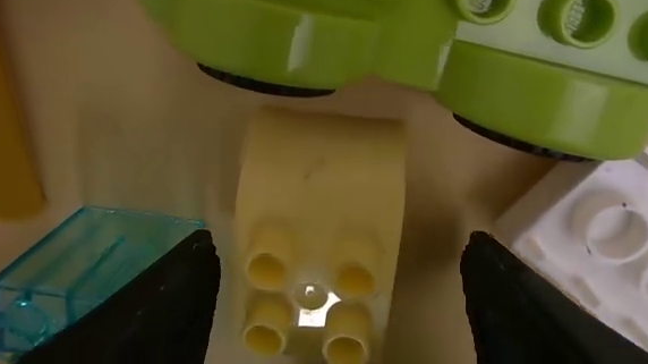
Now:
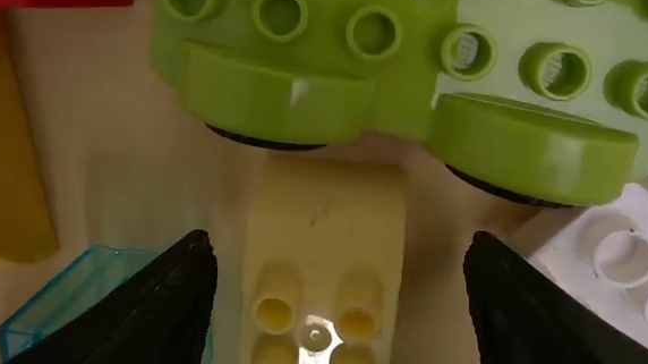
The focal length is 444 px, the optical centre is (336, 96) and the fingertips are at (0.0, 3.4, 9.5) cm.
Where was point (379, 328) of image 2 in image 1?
[377, 285]
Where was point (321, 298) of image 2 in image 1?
[316, 255]
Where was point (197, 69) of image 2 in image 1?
[192, 5]
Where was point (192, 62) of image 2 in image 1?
out of view
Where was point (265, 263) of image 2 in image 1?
[258, 218]
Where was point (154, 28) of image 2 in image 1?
out of view
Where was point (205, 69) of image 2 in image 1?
[201, 5]
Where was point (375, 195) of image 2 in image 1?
[375, 152]
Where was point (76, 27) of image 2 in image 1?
out of view
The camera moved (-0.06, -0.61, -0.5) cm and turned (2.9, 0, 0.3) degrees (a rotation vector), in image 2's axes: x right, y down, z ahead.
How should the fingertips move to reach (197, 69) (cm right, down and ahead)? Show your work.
Match in image 1: (192, 5)
Lens distortion: small
Corrected for the turn = (192, 5) rotated by (-2.9, 0, -0.3) degrees = (193, 29)
Disparity in y = 29 - 69 = -40 px
Pixels from centre = 29 - 96 = -67 px
Depth = (focal length × move down - pixels from centre × move ahead) / disparity = (444 × (-0.61) - (-67) × (-0.5)) / (-40) = (-270.84 - 33.5) / (-40) = -304.34 / (-40) = 7.6 cm
Right of the camera = (x - centre x) × depth / focal length = (197 - 336) × 7.6 / 444 = -2.4 cm
Down from the camera = (y - centre y) × depth / focal length = (69 - 96) × 7.6 / 444 = -0.5 cm
From the fingertips = (right, down, depth) - fingertips = (-2.4, -0.5, 7.6) - (0.0, 3.4, 9.5) = (-2.4, -3.9, -1.9) cm
Between the fingers? no
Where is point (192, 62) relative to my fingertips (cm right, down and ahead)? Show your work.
Match in image 1: out of view, so can't triangulate
Depth by eye ≈ 7.6 cm
Right of the camera = (x - centre x) × depth / focal length = (192 - 336) × 7.6 / 444 = -2.5 cm
Down from the camera = (y - centre y) × depth / focal length = (62 - 96) × 7.6 / 444 = -0.6 cm
From the fingertips = (right, down, depth) - fingertips = (-2.5, -0.6, 7.6) - (0.0, 3.4, 9.5) = (-2.5, -4.0, -1.9) cm
Between the fingers? no
